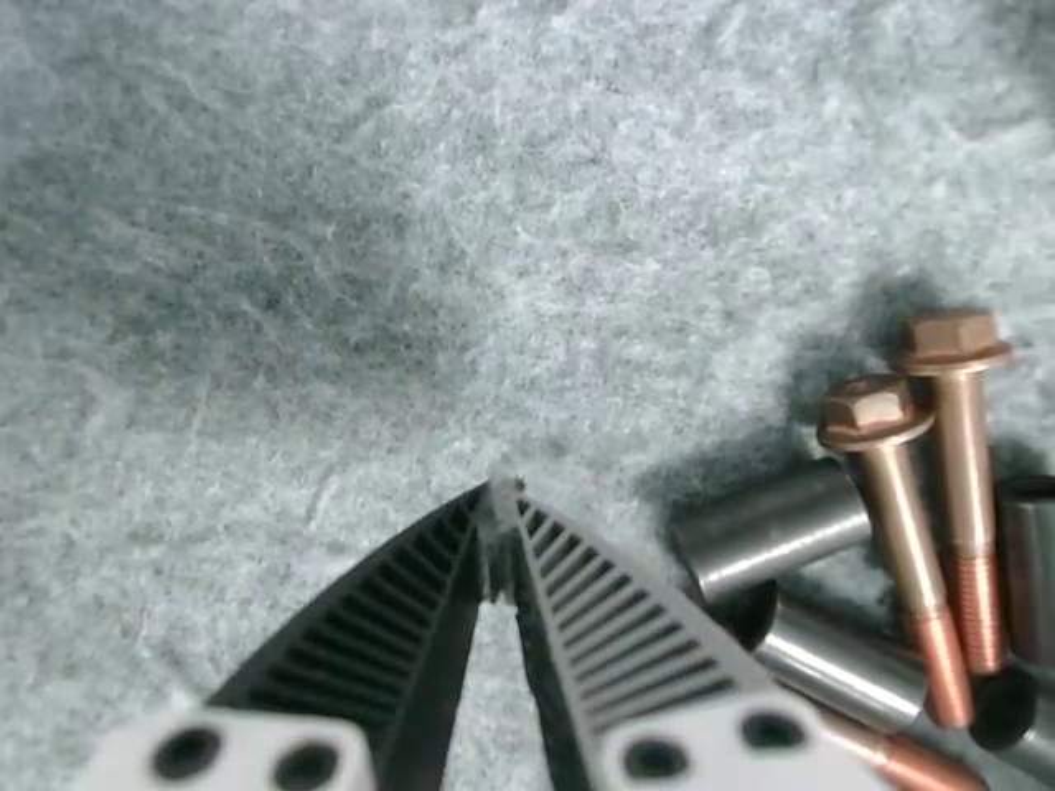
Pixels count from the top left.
### Tell me the width of the steel sleeve in the real world.
1.7cm

### Next: overall length of the steel sleeve.
3.5cm

